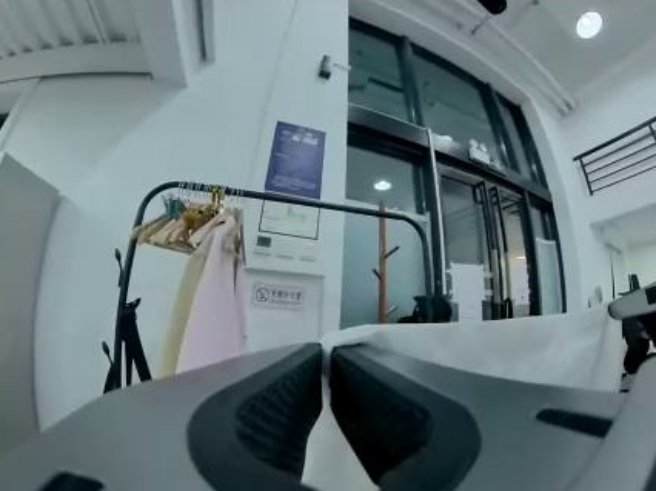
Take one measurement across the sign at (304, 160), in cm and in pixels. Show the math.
True size ≈ 30.2 cm
Opposite edges: (270, 155), (323, 164)
Size in the image = √((323 - 270)² + (164 - 155)²) = 54 px
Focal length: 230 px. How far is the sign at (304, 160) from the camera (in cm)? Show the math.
Depth = focal length · true size / size in the image = 230 · 30.2 / 54 = 128.6 cm
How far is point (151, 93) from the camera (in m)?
1.119
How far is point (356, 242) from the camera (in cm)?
166.4
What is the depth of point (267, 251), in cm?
110.3
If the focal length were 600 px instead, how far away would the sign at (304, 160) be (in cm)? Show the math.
Depth = focal length · true size / size in the image = 600 · 30.2 / 54 = 335.6 cm
